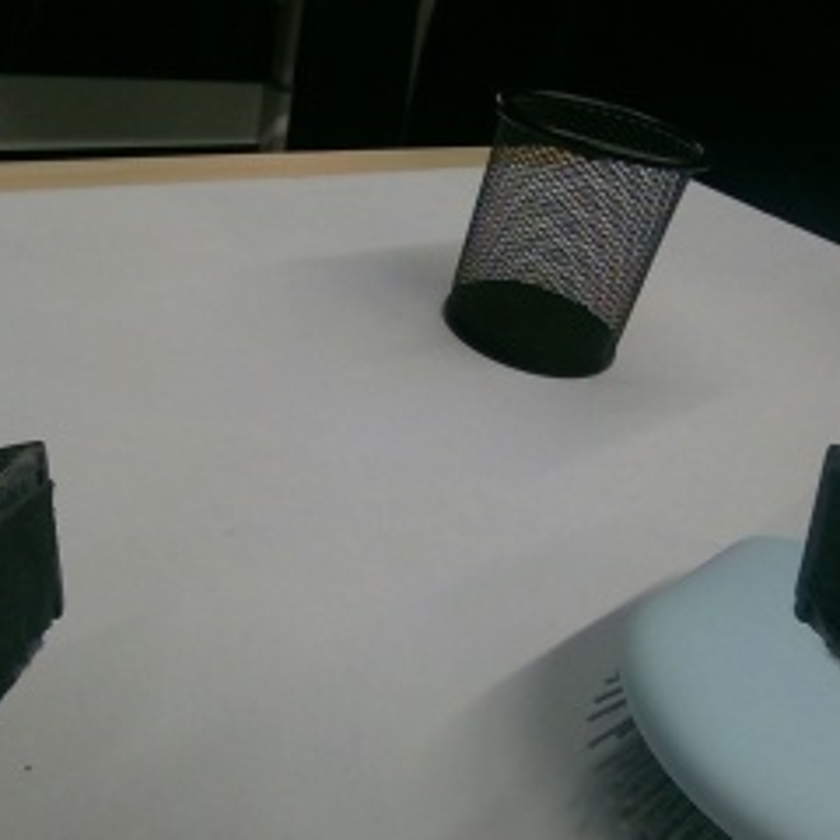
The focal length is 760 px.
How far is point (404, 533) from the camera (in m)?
0.236
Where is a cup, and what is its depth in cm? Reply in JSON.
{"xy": [575, 232], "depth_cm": 29.7}
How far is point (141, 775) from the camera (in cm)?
16.0
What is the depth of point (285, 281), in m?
0.355
